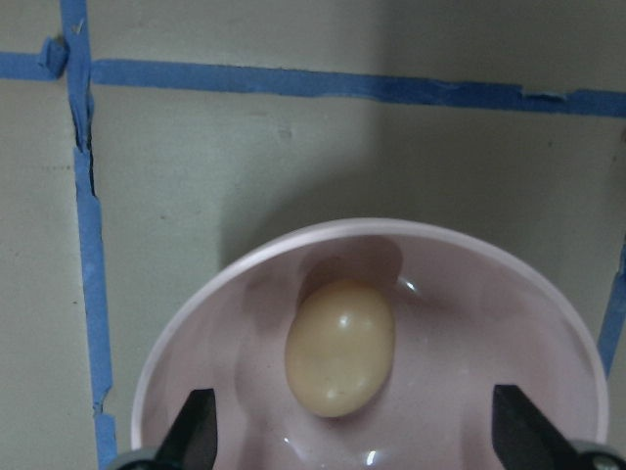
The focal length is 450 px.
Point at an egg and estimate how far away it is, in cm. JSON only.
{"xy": [339, 343], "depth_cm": 17.5}
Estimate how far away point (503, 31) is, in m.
0.174
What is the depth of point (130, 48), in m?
0.173
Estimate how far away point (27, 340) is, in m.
0.208
